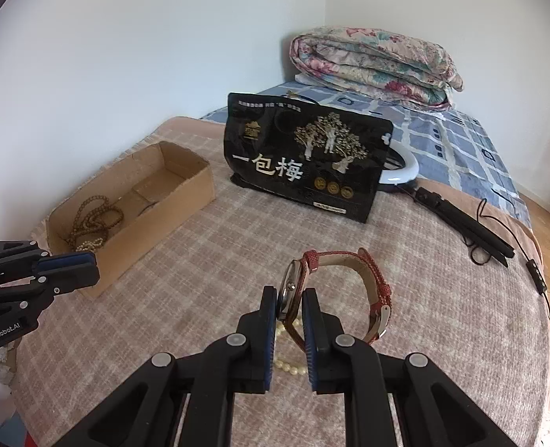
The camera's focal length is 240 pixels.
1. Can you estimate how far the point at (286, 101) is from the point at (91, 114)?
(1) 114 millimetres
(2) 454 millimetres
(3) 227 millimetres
(2)
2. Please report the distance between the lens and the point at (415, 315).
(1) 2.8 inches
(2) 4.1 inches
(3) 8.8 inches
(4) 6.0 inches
(3)
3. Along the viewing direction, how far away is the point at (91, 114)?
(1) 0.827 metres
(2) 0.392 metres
(2)
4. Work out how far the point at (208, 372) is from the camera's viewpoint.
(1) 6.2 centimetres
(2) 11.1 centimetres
(1)
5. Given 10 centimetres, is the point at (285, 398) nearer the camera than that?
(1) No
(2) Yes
(1)
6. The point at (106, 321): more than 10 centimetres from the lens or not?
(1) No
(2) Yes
(2)
